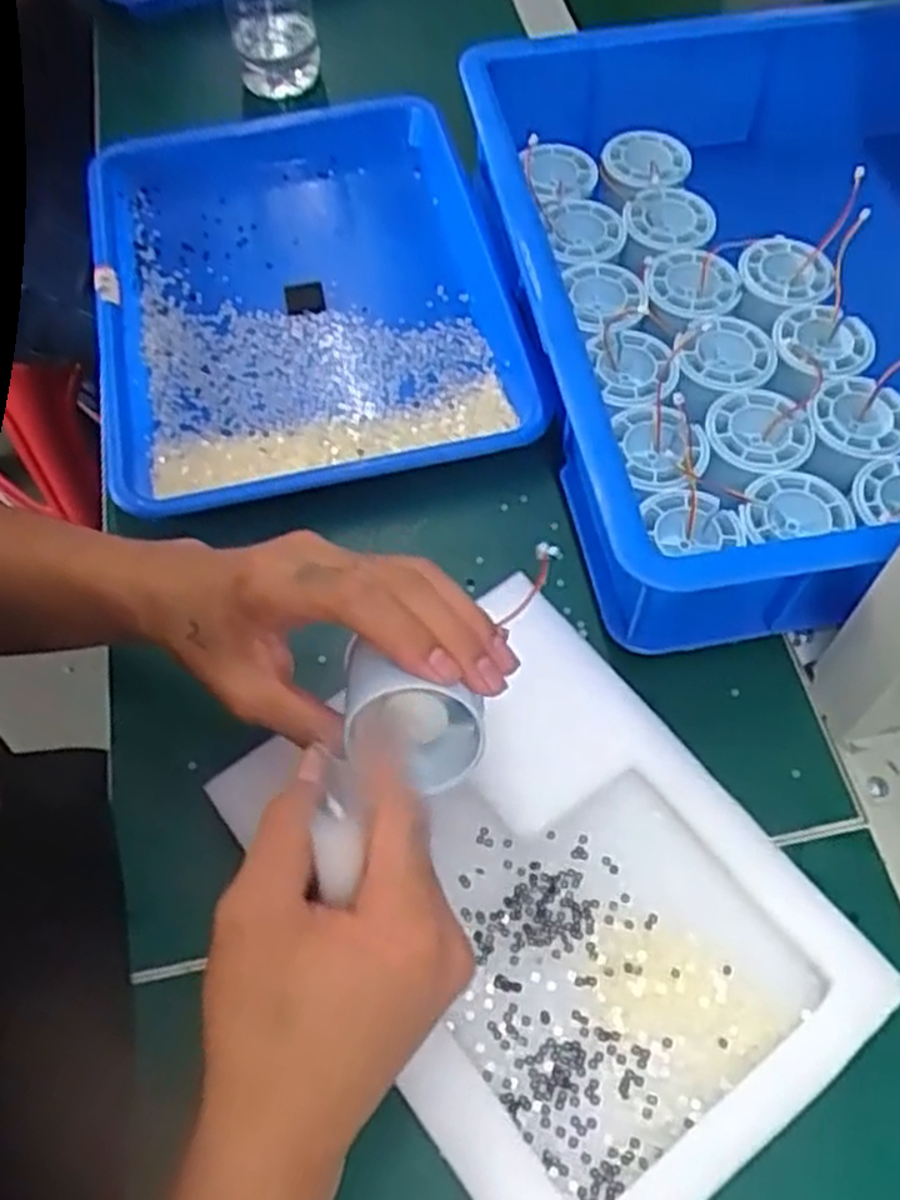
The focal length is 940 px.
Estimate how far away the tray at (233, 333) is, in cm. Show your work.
Opposite edges: (98, 391), (516, 309)
True size ≈ 28.5 cm
Size in the image = √((516 - 98)² + (391 - 309)²) = 426 px
Depth = focal length · true size / size in the image = 940 · 28.5 / 426 = 62.9 cm
